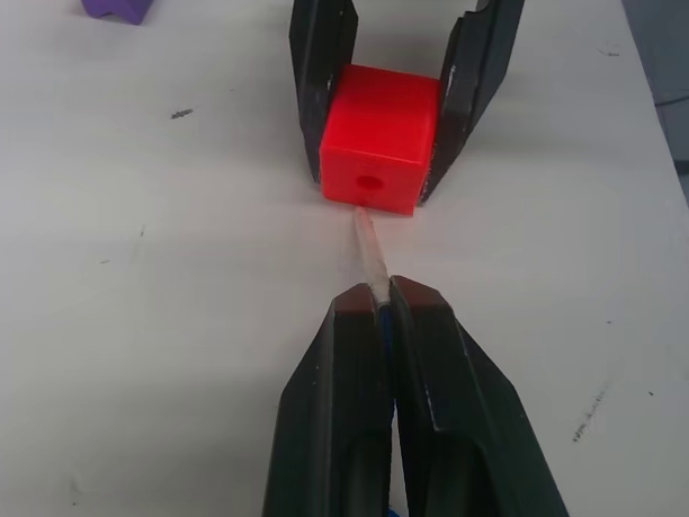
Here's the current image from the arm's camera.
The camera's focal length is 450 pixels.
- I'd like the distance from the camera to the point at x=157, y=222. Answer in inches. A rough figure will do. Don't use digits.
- five inches
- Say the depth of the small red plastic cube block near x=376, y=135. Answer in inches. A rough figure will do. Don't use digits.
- five inches
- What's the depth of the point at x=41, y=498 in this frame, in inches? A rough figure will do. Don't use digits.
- four inches
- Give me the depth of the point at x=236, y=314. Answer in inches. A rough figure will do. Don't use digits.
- five inches
